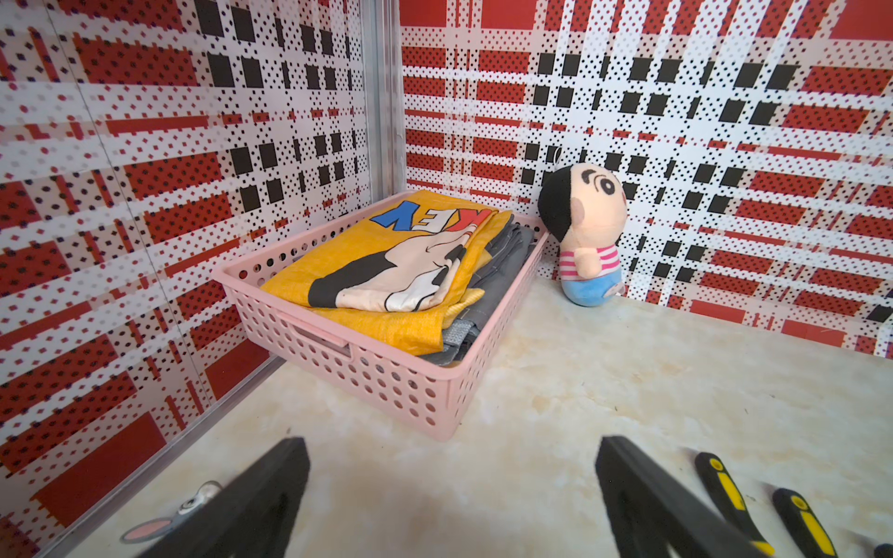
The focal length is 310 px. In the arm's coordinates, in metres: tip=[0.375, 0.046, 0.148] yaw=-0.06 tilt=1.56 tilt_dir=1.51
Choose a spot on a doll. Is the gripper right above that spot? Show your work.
Doll: pixel (581, 196)
Going straight down, the gripper lands: below the picture
Error right in the picture ~ 0.152 m
Error up in the picture ~ 0.293 m
Picture right, in the arm's axes = (cos(yaw), sin(yaw)) = (cos(-0.06), sin(-0.06)) = (0.998, -0.060)
Picture up, in the arm's axes = (-sin(yaw), cos(yaw)) = (0.060, 0.998)
Move = error right * picture right + error up * picture up = 0.152 * (0.998, -0.060) + 0.293 * (0.060, 0.998) = (0.169, 0.283) m
Target = tip + move = (0.375, 0.046) + (0.169, 0.283) = (0.544, 0.329) m
Distance to move = sqrt(0.169**2 + 0.283**2) = 0.330 m
Lined up (within 0.02 m)? 0.330 >= 0.02, so no
